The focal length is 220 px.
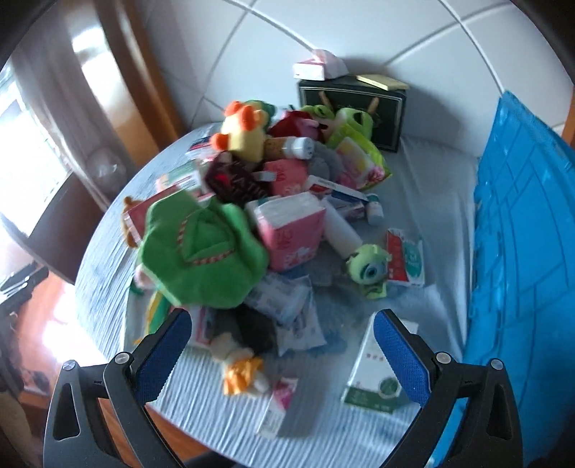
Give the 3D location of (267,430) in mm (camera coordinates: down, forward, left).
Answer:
(269, 238, 23)

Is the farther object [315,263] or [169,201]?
[315,263]

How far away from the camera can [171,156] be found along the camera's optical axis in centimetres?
71.0

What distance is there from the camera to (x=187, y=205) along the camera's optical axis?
0.336 metres

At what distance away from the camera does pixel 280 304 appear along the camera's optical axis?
0.329 meters

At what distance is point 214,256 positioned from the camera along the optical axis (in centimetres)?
31.4

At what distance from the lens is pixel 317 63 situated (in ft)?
1.333

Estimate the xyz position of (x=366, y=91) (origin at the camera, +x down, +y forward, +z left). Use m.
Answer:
(-0.374, 0.415, -0.200)

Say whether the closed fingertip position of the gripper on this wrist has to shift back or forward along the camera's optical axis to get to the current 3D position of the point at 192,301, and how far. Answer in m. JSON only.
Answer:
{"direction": "forward", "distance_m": 0.151}

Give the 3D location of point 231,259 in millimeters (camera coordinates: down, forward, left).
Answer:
(21, 325, 78)

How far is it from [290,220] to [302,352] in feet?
0.652

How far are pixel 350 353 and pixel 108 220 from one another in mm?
804

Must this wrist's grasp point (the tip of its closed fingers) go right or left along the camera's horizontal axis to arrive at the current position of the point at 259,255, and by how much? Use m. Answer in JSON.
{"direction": "left", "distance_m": 0.036}

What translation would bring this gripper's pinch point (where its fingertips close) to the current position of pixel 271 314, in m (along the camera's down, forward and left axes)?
(0.067, 0.195, 0.019)

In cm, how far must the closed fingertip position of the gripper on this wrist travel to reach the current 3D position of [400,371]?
7.6

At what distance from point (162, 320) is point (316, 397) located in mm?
255

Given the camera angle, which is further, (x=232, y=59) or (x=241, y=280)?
(x=232, y=59)

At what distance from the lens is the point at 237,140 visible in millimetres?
383

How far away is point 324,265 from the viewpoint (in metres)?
0.384

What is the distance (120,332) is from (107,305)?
0.325ft

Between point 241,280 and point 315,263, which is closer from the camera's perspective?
point 241,280

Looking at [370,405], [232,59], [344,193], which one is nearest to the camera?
[370,405]

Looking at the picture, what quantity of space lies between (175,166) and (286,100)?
444mm

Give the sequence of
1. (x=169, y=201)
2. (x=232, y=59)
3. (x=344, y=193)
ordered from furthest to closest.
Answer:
1. (x=232, y=59)
2. (x=344, y=193)
3. (x=169, y=201)

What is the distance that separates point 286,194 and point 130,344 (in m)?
0.442

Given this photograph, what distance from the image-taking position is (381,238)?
15.42 inches

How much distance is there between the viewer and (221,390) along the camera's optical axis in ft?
0.952
